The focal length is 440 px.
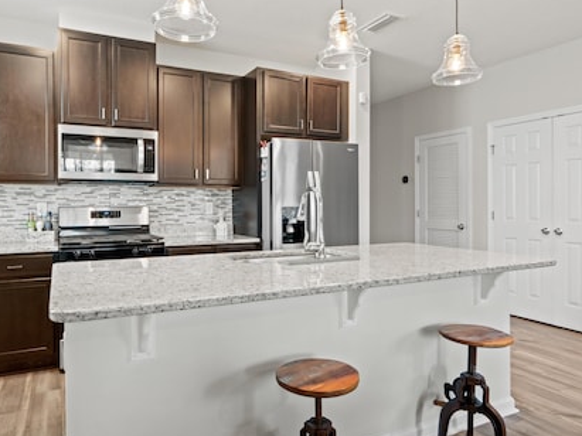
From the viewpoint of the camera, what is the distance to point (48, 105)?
3266mm

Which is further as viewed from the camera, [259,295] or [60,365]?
[60,365]

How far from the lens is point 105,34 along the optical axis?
3.34 m

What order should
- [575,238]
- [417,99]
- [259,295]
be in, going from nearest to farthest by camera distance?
[259,295] → [575,238] → [417,99]

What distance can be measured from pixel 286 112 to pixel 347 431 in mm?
2818

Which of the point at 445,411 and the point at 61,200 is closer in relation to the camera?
the point at 445,411

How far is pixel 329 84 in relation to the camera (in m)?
4.28

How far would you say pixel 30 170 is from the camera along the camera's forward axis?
3.22 metres

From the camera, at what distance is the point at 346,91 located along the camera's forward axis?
14.3ft

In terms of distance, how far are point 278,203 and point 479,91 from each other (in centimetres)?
283

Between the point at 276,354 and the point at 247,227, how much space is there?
238 centimetres

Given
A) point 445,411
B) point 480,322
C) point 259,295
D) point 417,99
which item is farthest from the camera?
point 417,99

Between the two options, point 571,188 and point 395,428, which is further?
point 571,188

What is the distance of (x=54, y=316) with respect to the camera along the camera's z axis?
1142 millimetres

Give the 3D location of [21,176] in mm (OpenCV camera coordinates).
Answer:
(-2072, -321, 3194)

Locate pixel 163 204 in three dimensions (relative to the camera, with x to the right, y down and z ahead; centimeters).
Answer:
(-121, -13, 403)

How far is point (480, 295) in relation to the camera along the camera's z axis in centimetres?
246

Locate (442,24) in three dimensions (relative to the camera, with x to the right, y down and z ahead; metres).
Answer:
(1.24, -1.61, 3.73)

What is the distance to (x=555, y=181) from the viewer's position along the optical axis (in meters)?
4.36

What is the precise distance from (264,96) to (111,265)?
7.88 feet

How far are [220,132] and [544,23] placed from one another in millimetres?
2862

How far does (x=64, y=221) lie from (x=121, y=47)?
1.50 metres

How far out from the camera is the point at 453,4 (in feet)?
11.0
